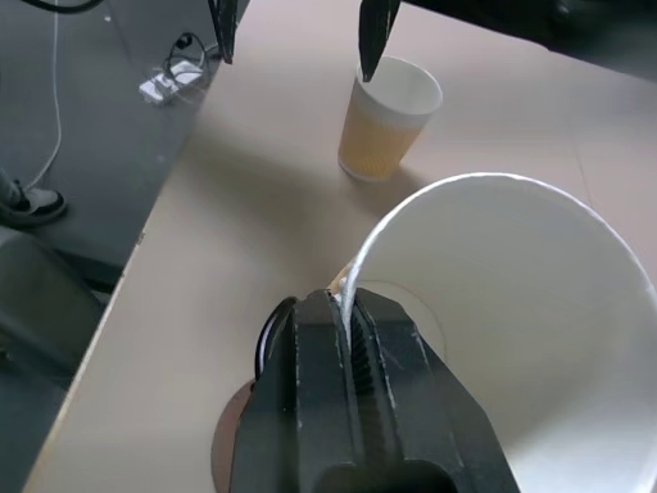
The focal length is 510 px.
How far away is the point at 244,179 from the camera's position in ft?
1.319

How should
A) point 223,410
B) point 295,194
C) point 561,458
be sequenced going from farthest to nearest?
point 295,194
point 223,410
point 561,458

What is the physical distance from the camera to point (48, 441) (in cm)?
25.7

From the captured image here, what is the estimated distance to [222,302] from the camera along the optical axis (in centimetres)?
33.3

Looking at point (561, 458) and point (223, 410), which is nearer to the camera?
point (561, 458)

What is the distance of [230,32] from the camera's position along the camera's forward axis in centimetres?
21.5

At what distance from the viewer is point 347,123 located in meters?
0.415

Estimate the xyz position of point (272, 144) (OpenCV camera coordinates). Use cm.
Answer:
(-4.9, -8.8, 43.6)

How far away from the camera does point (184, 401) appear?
0.289 m

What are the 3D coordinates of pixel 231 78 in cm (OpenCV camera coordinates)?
(-9.1, -15.7, 47.2)

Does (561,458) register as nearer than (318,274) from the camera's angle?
Yes

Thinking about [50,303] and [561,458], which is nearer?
[561,458]

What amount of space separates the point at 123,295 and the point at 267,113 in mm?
221

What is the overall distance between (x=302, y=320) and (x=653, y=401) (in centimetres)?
7.0

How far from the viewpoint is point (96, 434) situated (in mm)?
265

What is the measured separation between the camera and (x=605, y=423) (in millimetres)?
103

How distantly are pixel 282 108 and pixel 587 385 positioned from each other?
1.323 ft

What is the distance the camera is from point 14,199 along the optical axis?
42.47 inches

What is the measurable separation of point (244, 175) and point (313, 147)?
7.6 centimetres

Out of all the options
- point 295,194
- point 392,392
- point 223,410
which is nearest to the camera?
point 392,392

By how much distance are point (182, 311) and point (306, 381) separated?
0.274 metres

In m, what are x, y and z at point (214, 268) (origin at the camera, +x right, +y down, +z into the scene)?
(-0.079, 0.016, 0.346)
